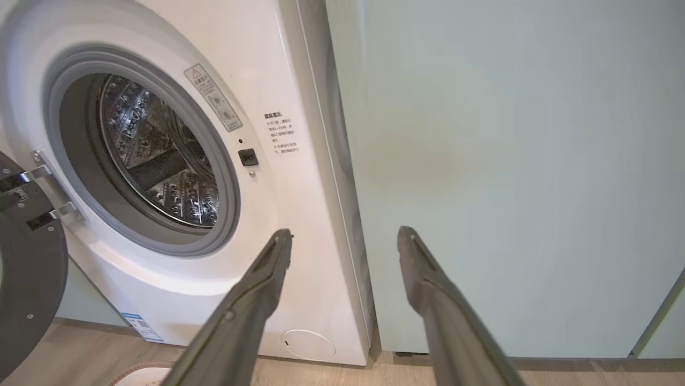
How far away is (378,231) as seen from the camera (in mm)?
351

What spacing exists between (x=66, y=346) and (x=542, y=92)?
1.245m

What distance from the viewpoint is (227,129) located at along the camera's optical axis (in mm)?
328

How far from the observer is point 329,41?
0.842ft

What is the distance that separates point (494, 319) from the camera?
1.323 feet

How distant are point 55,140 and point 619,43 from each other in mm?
724

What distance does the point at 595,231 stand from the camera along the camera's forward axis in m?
0.305

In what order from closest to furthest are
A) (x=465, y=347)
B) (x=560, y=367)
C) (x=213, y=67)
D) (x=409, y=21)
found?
(x=465, y=347)
(x=409, y=21)
(x=213, y=67)
(x=560, y=367)

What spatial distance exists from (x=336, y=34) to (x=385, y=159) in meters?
0.136

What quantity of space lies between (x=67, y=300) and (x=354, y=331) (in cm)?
77.2

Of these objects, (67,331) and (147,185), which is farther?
(67,331)

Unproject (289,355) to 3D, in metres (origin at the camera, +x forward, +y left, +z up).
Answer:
(0.559, 0.113, -0.348)

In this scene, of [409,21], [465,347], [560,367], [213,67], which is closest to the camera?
[465,347]

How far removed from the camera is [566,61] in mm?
228

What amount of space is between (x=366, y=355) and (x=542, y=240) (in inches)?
15.30

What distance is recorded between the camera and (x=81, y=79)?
0.355 meters

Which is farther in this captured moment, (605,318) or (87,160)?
(87,160)

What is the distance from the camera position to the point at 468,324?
67 mm

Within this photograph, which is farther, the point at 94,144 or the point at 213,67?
the point at 94,144

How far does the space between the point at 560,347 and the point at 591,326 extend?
64 mm

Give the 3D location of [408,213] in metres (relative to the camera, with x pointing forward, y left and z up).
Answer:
(0.330, -0.084, -0.026)

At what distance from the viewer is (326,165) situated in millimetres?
318

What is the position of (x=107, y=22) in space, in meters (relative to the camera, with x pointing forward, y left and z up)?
(0.283, 0.266, 0.194)
